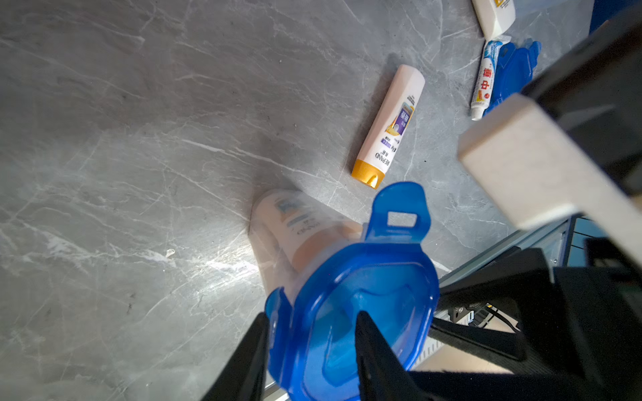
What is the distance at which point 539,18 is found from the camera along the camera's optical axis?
12.93 inches

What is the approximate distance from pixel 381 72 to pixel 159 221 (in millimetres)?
251

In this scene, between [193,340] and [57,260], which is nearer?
[57,260]

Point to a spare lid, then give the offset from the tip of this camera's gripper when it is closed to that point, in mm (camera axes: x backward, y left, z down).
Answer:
[518,65], offset (-220, -288, -223)

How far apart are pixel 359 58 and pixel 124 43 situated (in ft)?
0.63

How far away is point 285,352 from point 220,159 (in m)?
0.15

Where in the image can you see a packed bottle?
(306, 226)

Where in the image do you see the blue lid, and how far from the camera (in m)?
[364, 294], 0.098 m

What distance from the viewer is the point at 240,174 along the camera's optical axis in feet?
0.67

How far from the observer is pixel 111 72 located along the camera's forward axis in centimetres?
15.4

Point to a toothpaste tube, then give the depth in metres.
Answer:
(484, 76), 0.291 metres

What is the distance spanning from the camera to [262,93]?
19.6 centimetres

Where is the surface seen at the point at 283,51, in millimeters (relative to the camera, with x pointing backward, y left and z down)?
(-196, 26, -119)

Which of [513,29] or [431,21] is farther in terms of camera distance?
[513,29]

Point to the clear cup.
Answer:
(273, 246)

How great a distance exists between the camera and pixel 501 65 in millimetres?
303

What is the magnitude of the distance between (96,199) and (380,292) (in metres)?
0.20

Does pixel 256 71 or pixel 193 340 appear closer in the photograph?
pixel 256 71

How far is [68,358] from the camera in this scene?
181mm

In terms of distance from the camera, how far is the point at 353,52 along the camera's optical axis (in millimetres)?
222

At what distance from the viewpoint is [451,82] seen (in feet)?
0.94

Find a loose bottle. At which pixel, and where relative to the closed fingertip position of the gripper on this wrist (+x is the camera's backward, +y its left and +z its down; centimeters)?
(389,121), offset (-13.2, -7.6, -12.2)

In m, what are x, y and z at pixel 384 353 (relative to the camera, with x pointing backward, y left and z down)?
(-0.071, -0.022, 0.046)
